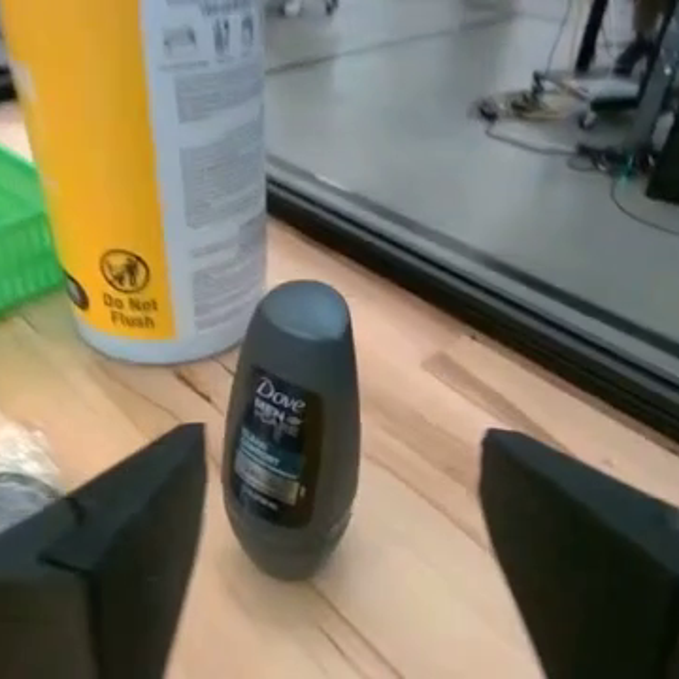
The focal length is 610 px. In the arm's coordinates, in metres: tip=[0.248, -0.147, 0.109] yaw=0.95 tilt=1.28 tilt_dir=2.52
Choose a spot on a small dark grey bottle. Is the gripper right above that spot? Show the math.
Small dark grey bottle: at (289, 429)
Going straight down, the gripper lands: below the picture
Gap right in the picture: about -0.010 m
Gap up in the picture: about 0.055 m
Picture right, in the arm's axes = (cos(yaw), sin(yaw)) = (cos(0.95), sin(0.95)) = (0.582, 0.813)
Picture up, in the arm's axes = (-sin(yaw), cos(yaw)) = (-0.813, 0.582)
Move = gap right * picture right + gap up * picture up = -0.010 * (0.582, 0.813) + 0.055 * (-0.813, 0.582) = (-0.051, 0.024) m
Goal = tip + move = (0.248, -0.147) + (-0.051, 0.024) = (0.197, -0.123) m
Length of the move = sqrt((-0.051)^2 + 0.024^2) = 0.056 m
Lined up (within 0.02 m)? 0.056 >= 0.02, so no
